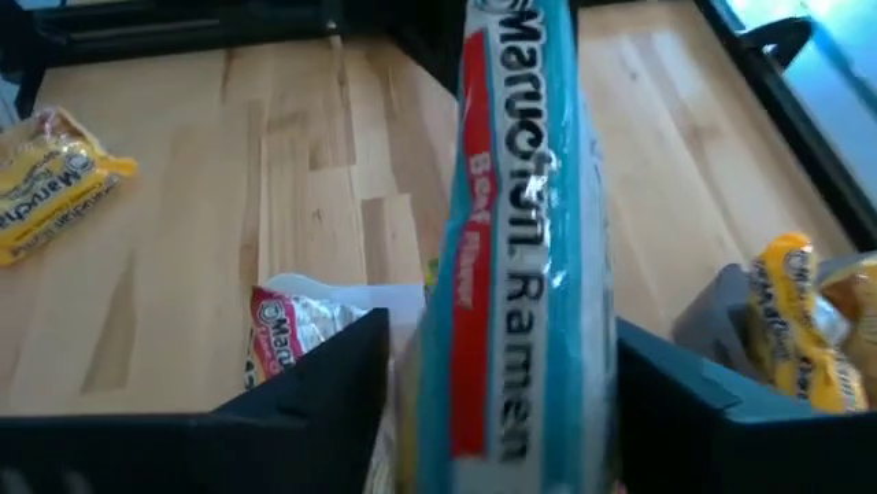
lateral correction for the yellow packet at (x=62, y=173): left
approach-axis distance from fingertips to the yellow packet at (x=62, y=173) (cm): 27.0
